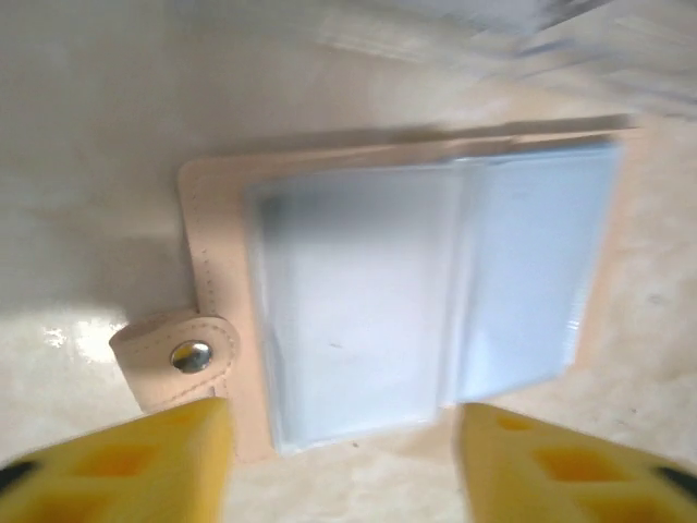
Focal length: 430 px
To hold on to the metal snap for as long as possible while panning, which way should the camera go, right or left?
left
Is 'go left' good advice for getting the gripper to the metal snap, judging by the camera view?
yes
